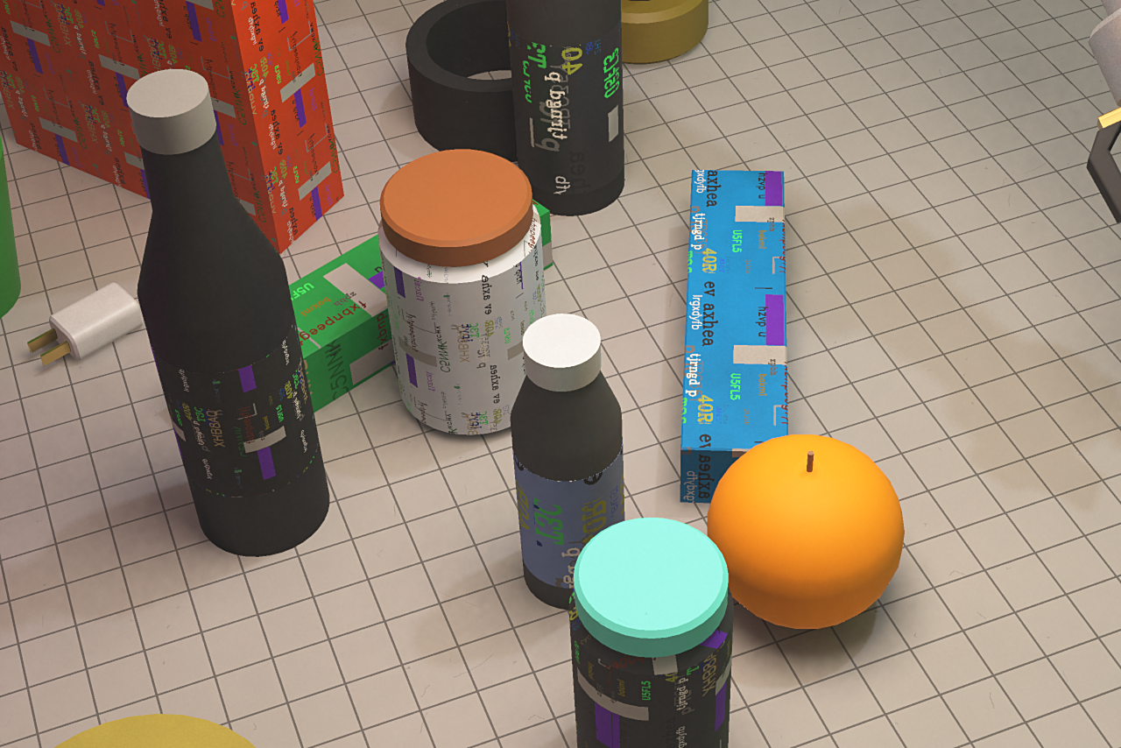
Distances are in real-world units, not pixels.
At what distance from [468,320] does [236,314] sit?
12.2 cm

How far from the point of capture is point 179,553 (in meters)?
0.823

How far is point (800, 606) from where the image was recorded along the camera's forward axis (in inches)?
29.11

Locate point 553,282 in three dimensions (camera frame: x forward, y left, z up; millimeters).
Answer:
(942, 4, 47)

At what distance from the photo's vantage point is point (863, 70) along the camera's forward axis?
1.060m

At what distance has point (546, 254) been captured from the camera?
0.941 meters

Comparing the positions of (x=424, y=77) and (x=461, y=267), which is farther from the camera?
(x=424, y=77)

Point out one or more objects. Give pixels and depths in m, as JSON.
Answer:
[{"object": "plug", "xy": [89, 324], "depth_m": 0.908}]

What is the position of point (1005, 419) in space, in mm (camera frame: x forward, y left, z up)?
(860, -208, -21)

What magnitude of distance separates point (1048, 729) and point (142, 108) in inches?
16.86

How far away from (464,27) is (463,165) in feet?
0.830

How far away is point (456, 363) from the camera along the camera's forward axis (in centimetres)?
82.7

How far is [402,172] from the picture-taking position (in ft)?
2.679

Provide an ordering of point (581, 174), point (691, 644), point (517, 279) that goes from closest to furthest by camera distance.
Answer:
point (691, 644), point (517, 279), point (581, 174)

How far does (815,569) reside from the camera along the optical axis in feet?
2.395

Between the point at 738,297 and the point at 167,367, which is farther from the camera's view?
the point at 738,297

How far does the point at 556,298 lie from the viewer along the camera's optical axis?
93.3cm

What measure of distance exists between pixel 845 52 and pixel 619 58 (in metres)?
0.199
